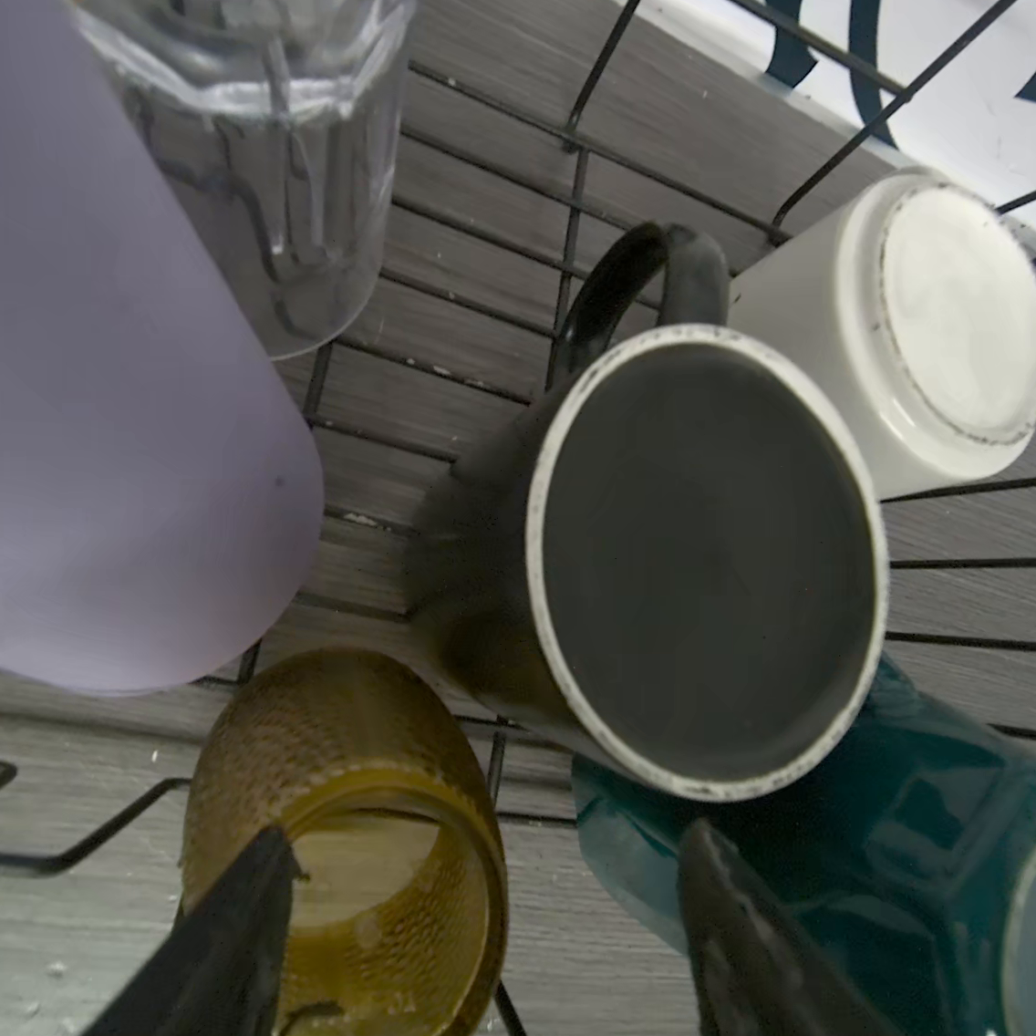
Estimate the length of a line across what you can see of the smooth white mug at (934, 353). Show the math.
Real size ~ 8.2 cm
Opposite edges: (822, 219), (1019, 455)
Size in the image = sqrt((1019 - 822)**2 + (455 - 219)**2) = 307 px
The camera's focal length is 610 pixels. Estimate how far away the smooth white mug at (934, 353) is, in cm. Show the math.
Distance from the camera = focal length * real size / size in the image = 610 * 8.2 / 307 = 16.3 cm
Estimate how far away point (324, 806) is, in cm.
11.1
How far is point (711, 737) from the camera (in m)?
0.106
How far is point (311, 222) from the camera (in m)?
0.139
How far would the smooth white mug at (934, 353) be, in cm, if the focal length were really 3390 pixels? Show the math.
Distance from the camera = focal length * real size / size in the image = 3390 * 8.2 / 307 = 90.5 cm
